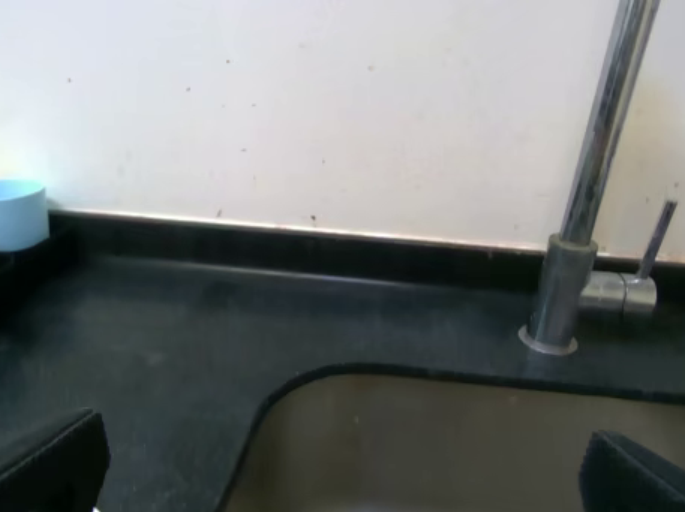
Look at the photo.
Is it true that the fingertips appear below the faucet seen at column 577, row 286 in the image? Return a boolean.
True.
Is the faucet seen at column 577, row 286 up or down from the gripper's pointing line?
Down.
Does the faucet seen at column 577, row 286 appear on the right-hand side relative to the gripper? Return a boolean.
true
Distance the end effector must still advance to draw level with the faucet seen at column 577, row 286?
Roughly 10.1 in.
